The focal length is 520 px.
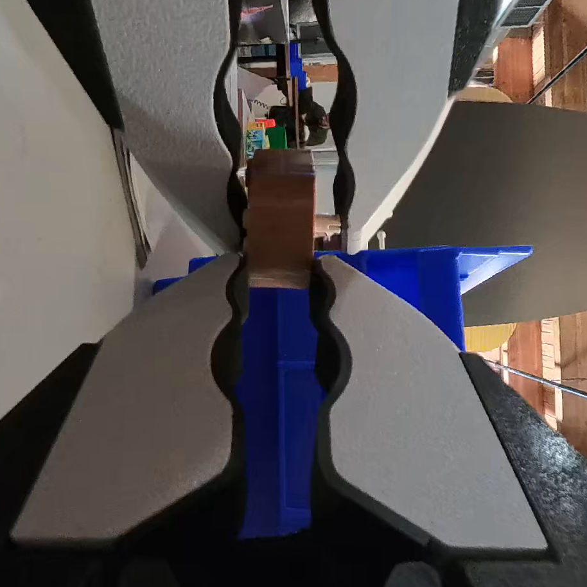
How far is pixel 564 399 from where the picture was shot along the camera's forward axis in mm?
4575

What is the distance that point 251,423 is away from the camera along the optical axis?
281mm

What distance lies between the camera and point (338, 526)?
0.07m

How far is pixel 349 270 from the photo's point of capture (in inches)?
4.74

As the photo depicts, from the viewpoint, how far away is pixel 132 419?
79 mm

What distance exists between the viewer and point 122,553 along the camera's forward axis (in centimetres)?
6.2

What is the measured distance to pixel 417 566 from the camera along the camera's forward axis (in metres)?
0.06
